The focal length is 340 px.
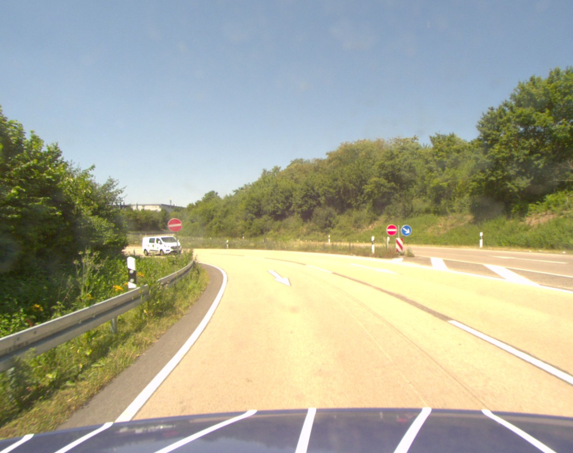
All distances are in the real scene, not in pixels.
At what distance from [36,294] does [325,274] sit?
905 centimetres

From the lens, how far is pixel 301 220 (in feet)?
210

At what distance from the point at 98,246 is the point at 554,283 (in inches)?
632

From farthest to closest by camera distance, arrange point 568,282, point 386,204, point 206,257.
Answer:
point 386,204, point 206,257, point 568,282

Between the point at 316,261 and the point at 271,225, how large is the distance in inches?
2005

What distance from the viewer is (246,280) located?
43.1 feet

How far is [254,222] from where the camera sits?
236 ft

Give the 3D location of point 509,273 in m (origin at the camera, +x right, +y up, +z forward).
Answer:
(7.61, -1.59, 10.83)

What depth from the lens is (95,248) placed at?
1454 cm

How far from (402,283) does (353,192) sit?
44159mm

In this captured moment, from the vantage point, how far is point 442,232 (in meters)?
33.7

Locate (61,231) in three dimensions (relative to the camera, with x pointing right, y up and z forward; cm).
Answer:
(-647, -16, 1049)

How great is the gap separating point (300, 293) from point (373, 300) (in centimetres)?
226

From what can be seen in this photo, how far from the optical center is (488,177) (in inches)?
1087

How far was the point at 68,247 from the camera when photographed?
1161 cm

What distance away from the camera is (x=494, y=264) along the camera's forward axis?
44.6ft

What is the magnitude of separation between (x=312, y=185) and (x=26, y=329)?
54478mm

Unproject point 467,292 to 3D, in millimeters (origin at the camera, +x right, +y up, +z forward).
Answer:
(4629, -1667, 8190)

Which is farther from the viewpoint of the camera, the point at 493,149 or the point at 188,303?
the point at 493,149

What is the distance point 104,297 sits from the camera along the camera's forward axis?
31.9ft

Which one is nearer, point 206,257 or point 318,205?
point 206,257

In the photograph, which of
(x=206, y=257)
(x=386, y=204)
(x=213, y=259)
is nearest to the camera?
(x=213, y=259)

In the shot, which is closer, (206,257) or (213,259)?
(213,259)
